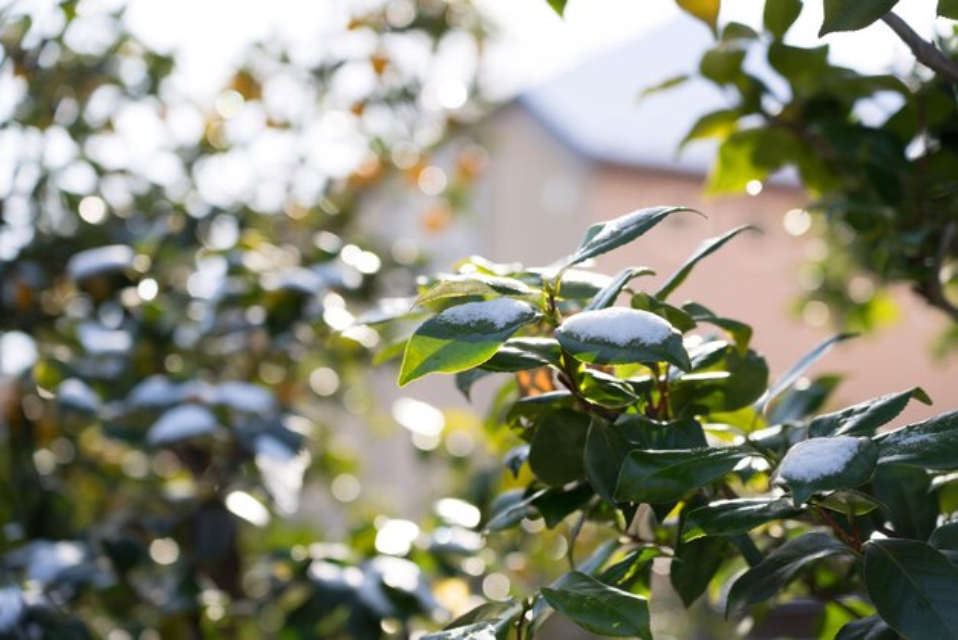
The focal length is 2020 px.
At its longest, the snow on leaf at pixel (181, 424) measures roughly 5.8 centimeters.
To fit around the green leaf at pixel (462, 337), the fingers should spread 3.4 centimeters.
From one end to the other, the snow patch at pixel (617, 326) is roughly 5.9 centimeters.
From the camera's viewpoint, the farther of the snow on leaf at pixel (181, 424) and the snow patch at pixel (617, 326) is the snow on leaf.
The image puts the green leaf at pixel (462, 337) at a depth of 110.1 centimeters.
